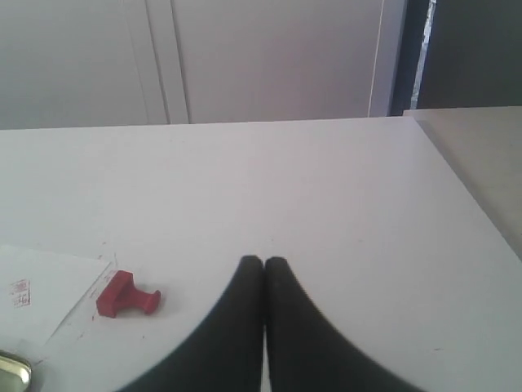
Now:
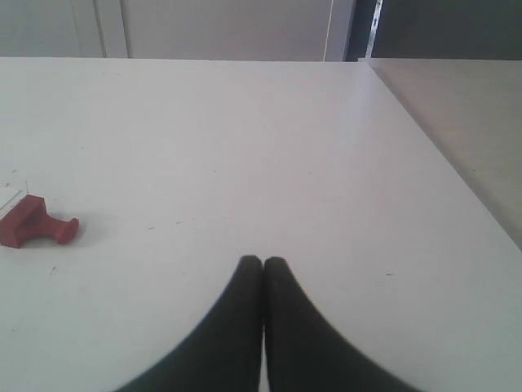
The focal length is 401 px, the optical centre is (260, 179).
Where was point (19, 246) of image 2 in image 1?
[114, 315]
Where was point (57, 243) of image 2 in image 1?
[144, 314]
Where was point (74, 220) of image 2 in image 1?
[157, 292]
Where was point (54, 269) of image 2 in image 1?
[143, 337]
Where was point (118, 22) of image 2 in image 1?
[180, 89]
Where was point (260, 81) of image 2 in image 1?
[309, 144]
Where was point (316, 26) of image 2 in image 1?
[360, 79]
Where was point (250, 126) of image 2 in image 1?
[301, 193]
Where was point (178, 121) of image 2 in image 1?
[237, 190]
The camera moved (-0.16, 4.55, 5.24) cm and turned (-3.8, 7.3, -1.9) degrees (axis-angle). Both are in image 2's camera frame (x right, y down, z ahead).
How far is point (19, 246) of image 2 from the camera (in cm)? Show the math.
Same point in image 1: (114, 315)
Lens distortion: small
With the camera's turn undone = (114, 315) rotated by (3.8, -7.3, 1.9) degrees = (52, 287)
Shift in y = 287 - 246 = 41 px
Pixels from centre = 287 - 179 = 108 px
Depth = (focal length × move down - pixels from centre × move ahead) / shift = (401 × 4.55 - 108 × 5.24) / 41 = (1824.55 - 565.92) / 41 = 1258.63 / 41 = 30.7 cm
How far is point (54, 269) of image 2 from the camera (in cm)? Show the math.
Same point in image 1: (143, 337)
Lens distortion: small
With the camera's turn undone = (143, 337) rotated by (3.8, -7.3, 1.9) degrees = (84, 309)
Shift in y = 309 - 269 = 40 px
Pixels from centre = 309 - 179 = 130 px
Depth = (focal length × move down - pixels from centre × move ahead) / shift = (401 × 4.55 - 130 × 5.24) / 40 = (1824.55 - 681.2) / 40 = 1143.35 / 40 = 28.6 cm
